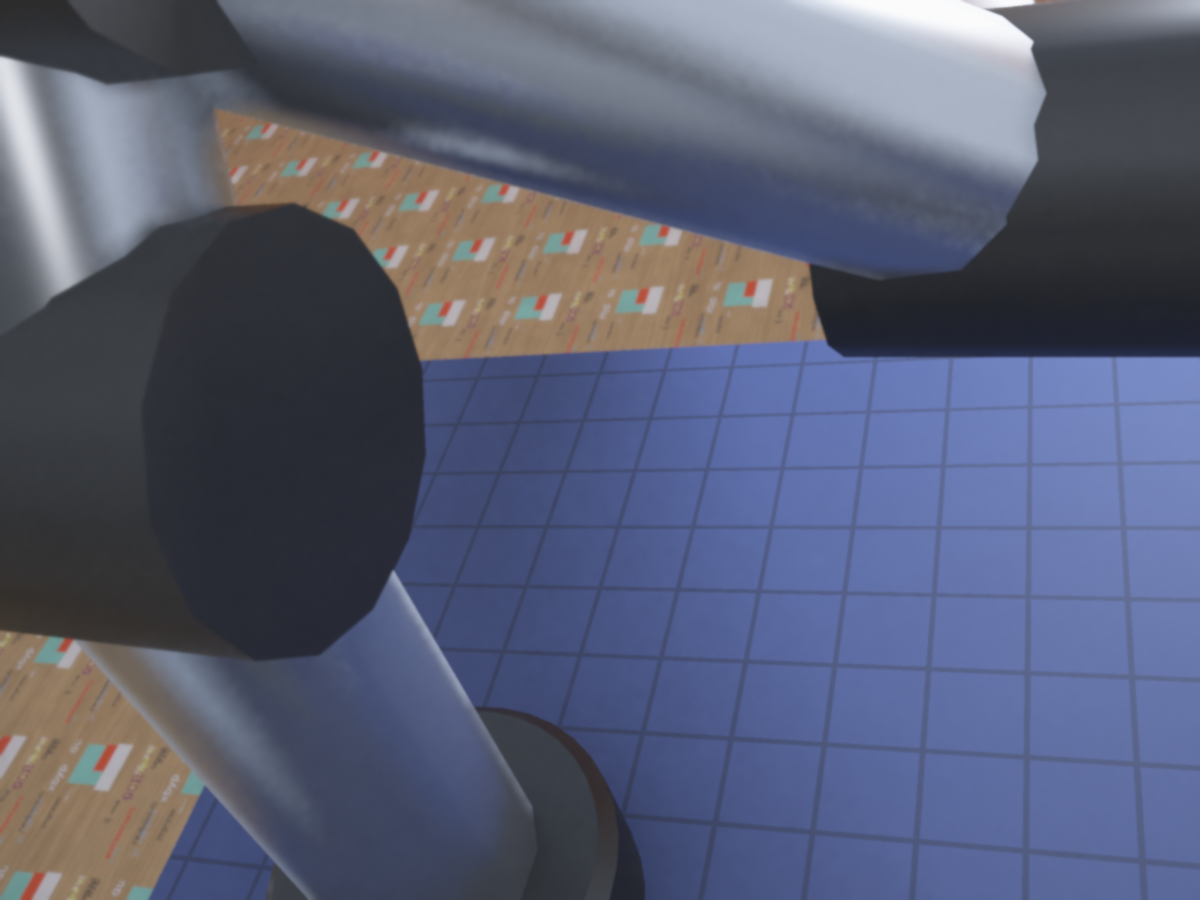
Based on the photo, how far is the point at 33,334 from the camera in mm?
174

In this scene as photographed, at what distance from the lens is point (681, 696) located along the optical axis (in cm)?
36.5

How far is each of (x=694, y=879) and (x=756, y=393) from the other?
185 millimetres

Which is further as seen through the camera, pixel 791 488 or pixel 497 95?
pixel 791 488

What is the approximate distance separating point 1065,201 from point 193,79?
0.147 meters

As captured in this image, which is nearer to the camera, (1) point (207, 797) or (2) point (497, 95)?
(2) point (497, 95)

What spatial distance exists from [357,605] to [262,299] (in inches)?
2.16

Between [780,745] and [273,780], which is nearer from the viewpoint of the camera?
[273,780]

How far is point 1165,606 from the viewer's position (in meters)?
0.343

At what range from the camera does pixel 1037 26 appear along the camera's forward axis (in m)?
0.231

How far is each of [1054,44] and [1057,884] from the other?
0.632ft

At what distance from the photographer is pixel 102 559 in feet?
0.565

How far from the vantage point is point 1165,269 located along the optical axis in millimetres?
221

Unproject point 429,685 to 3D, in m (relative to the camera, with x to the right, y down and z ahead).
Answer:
(-0.034, 0.048, 0.253)

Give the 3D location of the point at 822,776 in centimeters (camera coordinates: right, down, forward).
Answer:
(5.9, 8.7, 33.5)

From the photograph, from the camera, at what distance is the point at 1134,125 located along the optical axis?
0.215 metres

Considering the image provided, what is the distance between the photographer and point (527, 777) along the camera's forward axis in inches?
12.50

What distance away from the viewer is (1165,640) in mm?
336

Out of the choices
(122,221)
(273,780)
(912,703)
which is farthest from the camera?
(912,703)

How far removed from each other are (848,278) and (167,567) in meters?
0.139

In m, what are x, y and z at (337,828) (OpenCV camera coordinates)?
(-0.052, 0.075, 0.248)

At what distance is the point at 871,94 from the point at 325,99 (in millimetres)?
89

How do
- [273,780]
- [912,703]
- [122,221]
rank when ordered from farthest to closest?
[912,703]
[273,780]
[122,221]
